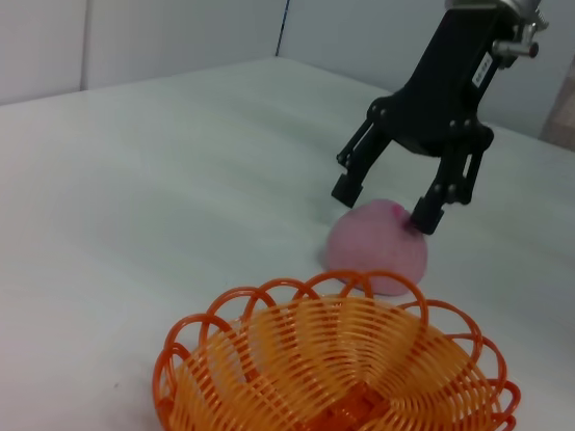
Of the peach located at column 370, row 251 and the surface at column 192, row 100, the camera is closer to the peach located at column 370, row 251.
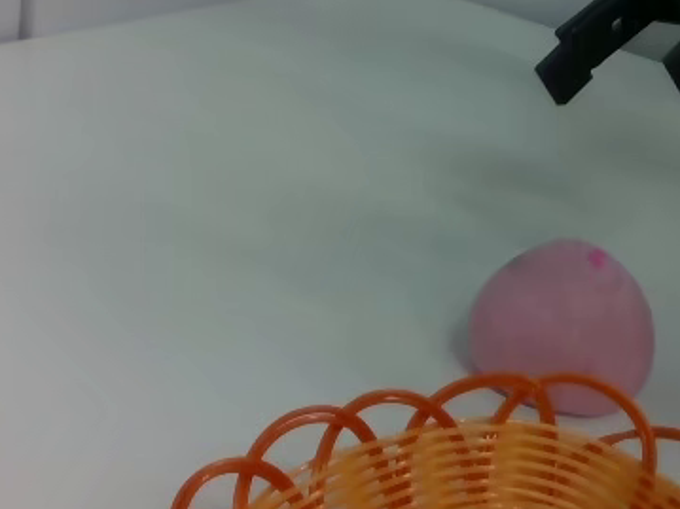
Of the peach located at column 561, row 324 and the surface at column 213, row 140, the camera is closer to the peach located at column 561, row 324.
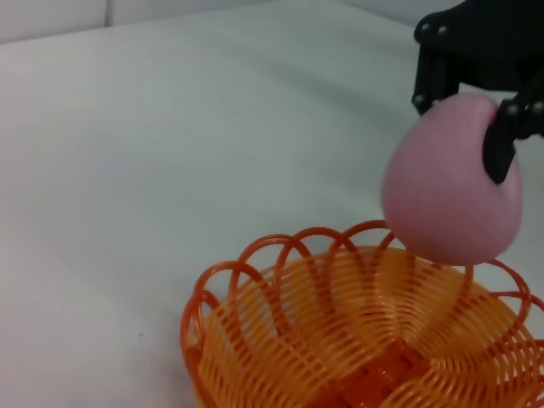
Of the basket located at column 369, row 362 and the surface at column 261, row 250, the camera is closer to the basket located at column 369, row 362.
